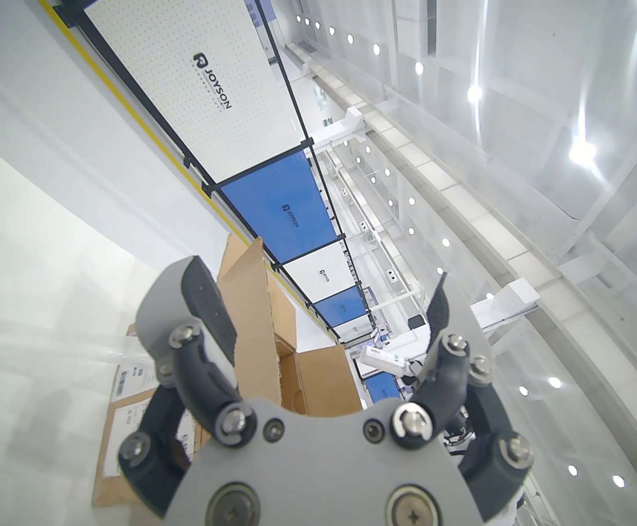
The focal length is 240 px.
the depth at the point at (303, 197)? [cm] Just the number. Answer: 278.3
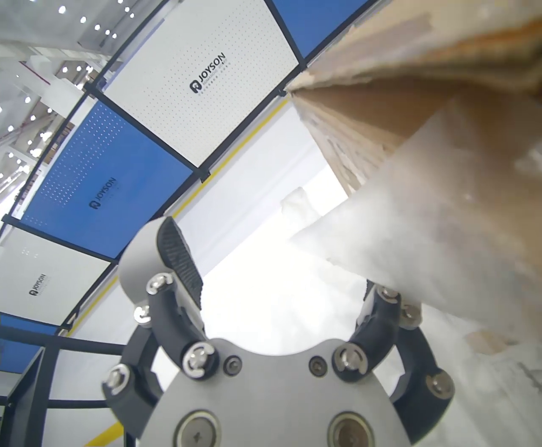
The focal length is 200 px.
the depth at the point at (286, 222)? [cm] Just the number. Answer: 30.2
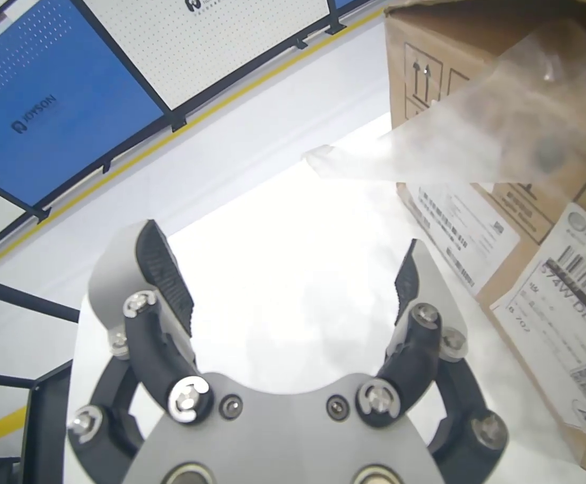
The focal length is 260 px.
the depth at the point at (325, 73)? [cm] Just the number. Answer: 164.5
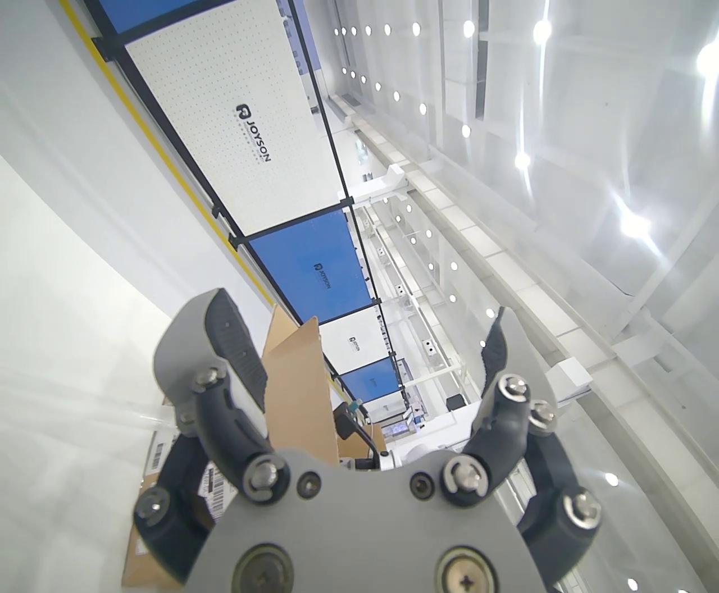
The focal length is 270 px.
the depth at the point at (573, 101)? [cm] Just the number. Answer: 595.3
